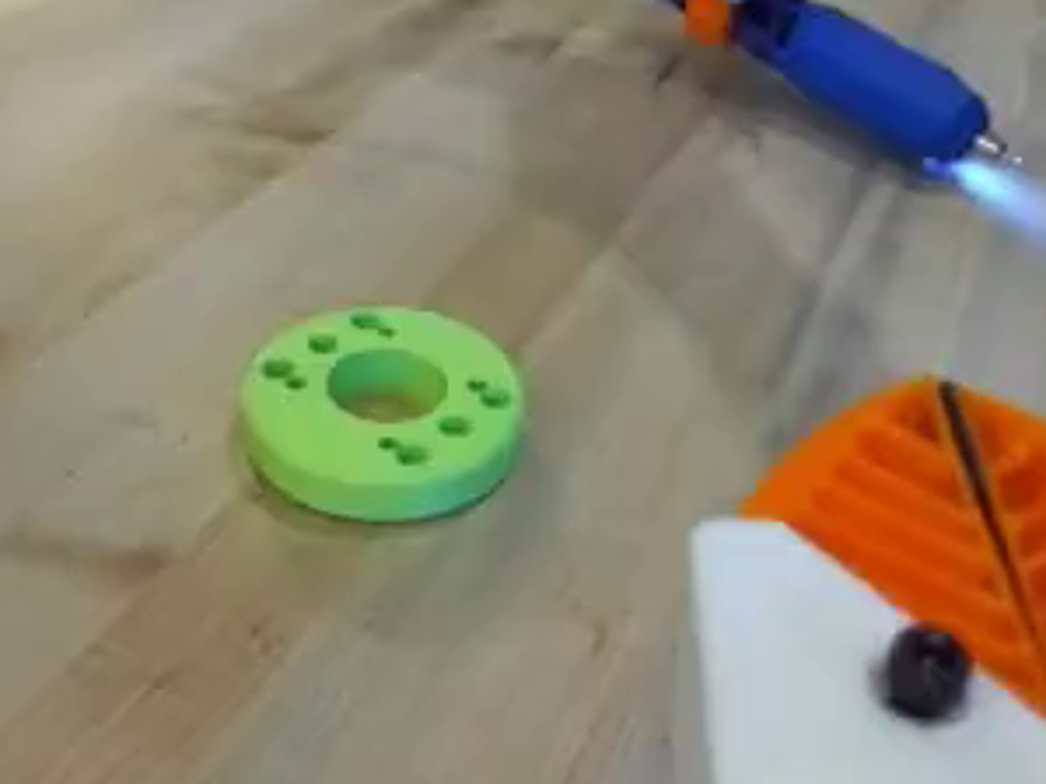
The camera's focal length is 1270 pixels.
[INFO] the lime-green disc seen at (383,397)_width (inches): 3.3
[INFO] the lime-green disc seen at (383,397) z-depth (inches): 16.5
